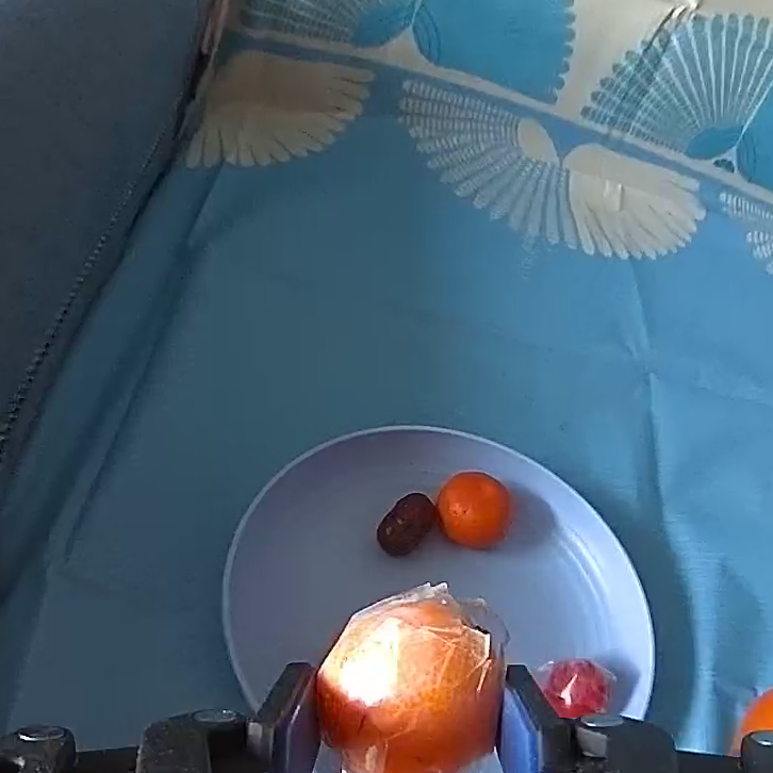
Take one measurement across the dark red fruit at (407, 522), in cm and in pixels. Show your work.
Actual size ~ 3.2 cm
Edges: (384, 551), (428, 498)
Size in pixels = sqrt((428 - 384)**2 + (551 - 498)**2) = 69 px
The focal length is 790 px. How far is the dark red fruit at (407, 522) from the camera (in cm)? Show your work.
Depth = focal length * actual size / size in pixels = 790 * 3.2 / 69 = 36.6 cm
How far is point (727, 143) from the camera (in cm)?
60.5
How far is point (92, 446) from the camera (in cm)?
35.2
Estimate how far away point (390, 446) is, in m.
0.38
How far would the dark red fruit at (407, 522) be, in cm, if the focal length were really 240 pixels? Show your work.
Depth = focal length * actual size / size in pixels = 240 * 3.2 / 69 = 11.1 cm
